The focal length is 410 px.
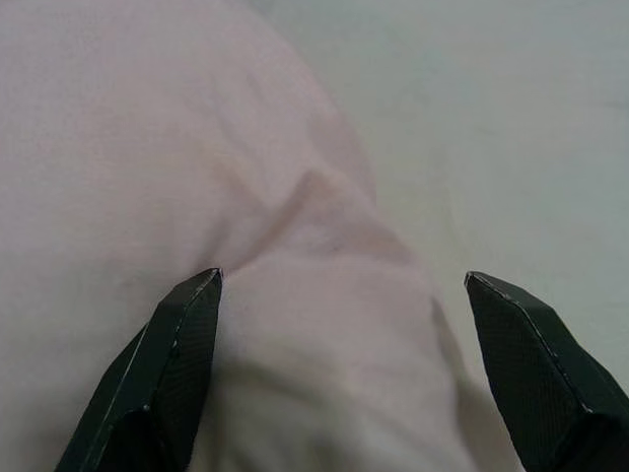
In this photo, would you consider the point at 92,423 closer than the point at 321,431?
Yes

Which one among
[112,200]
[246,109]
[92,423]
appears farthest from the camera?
[246,109]

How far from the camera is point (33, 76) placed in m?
0.097

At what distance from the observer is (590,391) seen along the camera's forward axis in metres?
0.069

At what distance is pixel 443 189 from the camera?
0.255m

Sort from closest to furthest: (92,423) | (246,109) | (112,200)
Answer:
(92,423), (112,200), (246,109)

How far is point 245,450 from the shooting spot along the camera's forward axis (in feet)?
0.318

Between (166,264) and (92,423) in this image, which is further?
(166,264)

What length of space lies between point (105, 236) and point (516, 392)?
0.096 m

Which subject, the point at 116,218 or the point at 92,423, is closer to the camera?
the point at 92,423

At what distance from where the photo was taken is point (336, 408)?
105mm

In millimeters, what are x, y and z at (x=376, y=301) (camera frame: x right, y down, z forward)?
(18, 19, 119)

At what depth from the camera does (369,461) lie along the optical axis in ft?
0.341

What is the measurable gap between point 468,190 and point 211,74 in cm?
18.4

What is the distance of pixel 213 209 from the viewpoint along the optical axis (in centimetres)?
10.7

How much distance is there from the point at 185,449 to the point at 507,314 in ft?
0.237

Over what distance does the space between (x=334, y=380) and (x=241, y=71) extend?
0.095 m

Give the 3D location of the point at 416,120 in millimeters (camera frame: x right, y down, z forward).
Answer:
(74, -84, 300)

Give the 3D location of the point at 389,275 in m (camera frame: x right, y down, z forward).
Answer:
(0.023, 0.012, 0.126)

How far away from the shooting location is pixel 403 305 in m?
0.121

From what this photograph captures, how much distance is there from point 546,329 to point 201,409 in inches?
2.89

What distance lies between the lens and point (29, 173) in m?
0.089

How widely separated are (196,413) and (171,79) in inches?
3.31
